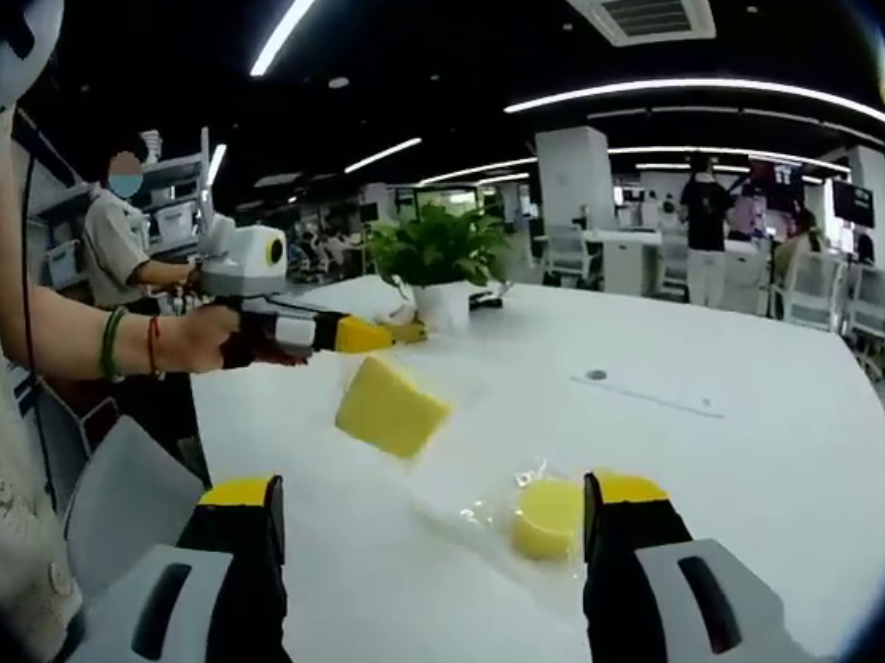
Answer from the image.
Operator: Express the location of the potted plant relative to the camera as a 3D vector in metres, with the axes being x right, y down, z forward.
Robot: [0.014, -0.192, 0.777]
